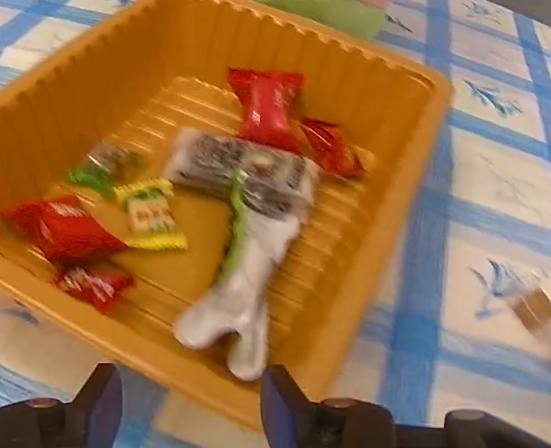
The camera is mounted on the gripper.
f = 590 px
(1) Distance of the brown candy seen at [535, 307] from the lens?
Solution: 31.7 centimeters.
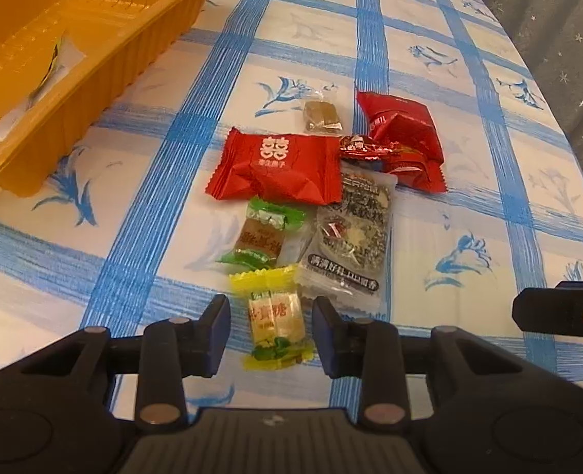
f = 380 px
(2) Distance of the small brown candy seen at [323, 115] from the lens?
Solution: 24.0 centimeters.
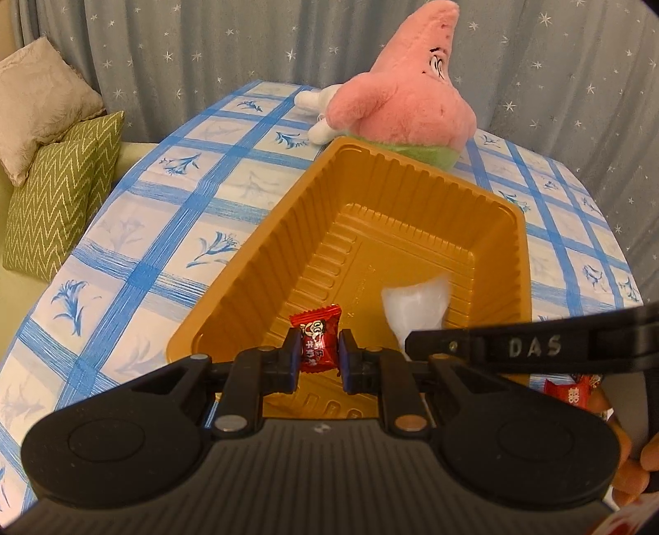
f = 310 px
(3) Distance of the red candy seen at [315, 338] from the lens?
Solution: 14.8 centimeters.
